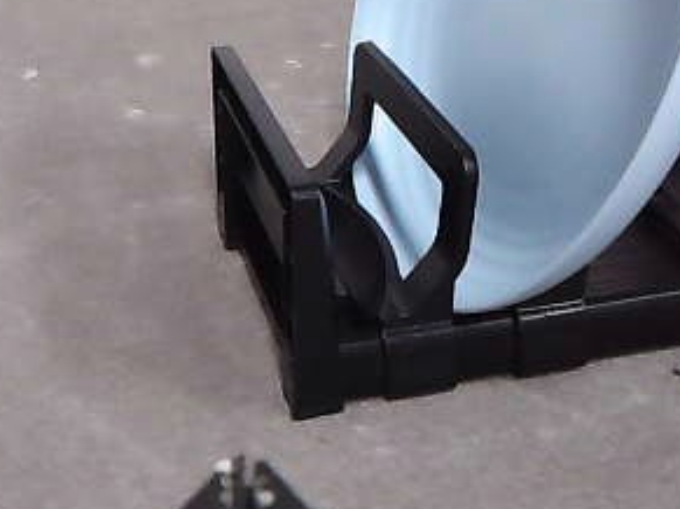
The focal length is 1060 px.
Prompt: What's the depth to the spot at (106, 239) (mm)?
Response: 413

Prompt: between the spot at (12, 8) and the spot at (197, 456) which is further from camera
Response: spot at (12, 8)

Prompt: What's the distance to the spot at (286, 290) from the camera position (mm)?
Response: 310

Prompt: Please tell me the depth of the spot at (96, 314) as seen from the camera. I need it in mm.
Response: 368

